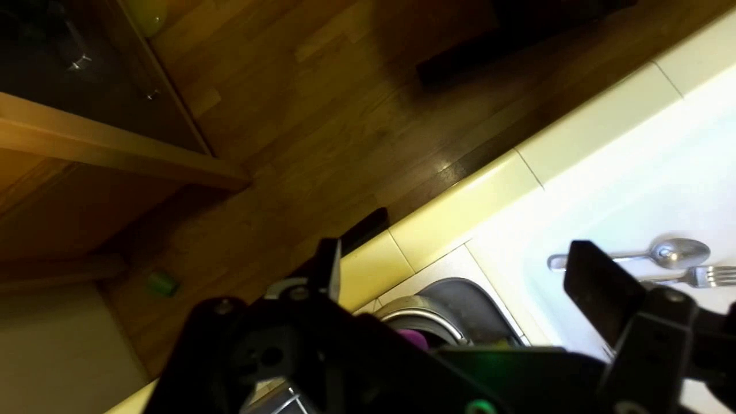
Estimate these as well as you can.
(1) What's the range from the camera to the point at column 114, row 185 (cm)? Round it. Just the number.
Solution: 110
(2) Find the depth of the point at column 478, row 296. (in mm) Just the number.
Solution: 388
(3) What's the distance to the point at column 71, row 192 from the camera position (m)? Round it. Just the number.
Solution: 1.00
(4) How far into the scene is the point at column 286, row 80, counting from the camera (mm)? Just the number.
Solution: 1426
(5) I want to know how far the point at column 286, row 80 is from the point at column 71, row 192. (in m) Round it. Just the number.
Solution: 0.72
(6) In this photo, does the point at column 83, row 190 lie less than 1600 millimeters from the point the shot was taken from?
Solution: yes
